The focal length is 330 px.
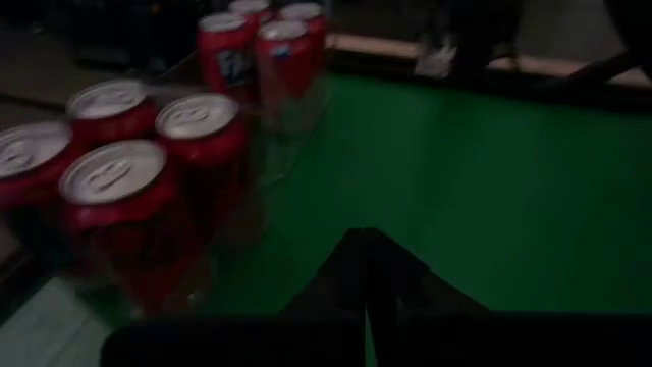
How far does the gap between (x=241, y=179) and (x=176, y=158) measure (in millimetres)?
49

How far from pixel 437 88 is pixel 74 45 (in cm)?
285.3

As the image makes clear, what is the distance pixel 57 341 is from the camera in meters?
0.240

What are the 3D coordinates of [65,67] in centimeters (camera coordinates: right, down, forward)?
(-196.6, -89.0, 244.3)

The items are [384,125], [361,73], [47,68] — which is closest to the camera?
[384,125]

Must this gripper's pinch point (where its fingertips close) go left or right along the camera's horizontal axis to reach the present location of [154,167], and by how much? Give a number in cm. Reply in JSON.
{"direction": "left", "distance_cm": 11.0}

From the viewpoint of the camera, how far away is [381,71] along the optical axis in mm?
550

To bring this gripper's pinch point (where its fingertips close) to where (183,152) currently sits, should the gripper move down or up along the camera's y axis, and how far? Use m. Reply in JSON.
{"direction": "up", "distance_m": 0.041}

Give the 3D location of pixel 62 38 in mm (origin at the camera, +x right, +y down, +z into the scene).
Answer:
(-2314, -1293, 2845)

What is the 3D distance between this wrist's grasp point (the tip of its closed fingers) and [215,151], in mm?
145

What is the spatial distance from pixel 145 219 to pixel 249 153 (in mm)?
86

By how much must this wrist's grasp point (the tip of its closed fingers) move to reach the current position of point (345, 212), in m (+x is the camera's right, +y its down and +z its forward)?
(0.008, 0.007, 0.227)

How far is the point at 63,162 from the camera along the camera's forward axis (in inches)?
7.72

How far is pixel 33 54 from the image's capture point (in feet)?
8.534

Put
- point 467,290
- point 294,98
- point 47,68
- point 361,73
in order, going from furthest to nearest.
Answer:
point 47,68 → point 361,73 → point 294,98 → point 467,290

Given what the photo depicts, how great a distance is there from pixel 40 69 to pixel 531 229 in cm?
325.6

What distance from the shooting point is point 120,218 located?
17.5cm

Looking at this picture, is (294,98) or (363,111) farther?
(363,111)

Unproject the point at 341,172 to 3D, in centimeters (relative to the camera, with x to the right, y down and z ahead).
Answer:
(1.6, -1.6, 38.0)

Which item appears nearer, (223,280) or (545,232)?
(223,280)

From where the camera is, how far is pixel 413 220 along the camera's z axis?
12.96 inches

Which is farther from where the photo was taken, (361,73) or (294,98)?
(361,73)

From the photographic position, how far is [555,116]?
47.0 centimetres

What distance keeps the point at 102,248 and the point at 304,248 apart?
0.161 meters

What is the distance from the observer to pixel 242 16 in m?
0.383

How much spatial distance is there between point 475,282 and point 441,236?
0.053 metres

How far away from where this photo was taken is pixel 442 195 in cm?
35.5
